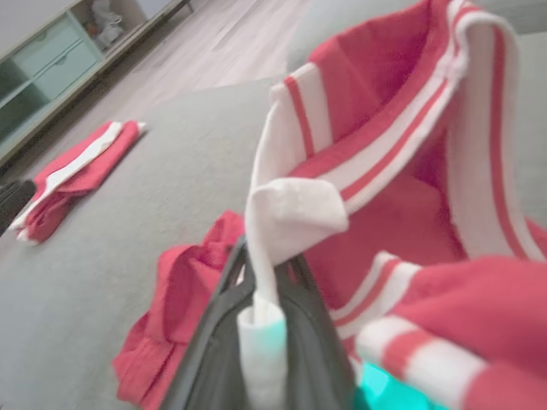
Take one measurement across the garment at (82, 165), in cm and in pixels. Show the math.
Physical size ≈ 20.4 cm
Edges: (18, 231), (123, 124)
Size in pixels = √((123 - 18)² + (231 - 124)²) = 150 px
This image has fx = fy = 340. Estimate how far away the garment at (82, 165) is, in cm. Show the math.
Distance from the camera = focal length · physical size / size in pixels = 340 · 20.4 / 150 = 46.2 cm
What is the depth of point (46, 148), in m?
2.00
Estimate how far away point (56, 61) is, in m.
1.93
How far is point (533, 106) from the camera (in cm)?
22.4
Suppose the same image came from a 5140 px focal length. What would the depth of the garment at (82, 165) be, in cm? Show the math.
Distance from the camera = focal length · physical size / size in pixels = 5140 · 20.4 / 150 = 699.0 cm
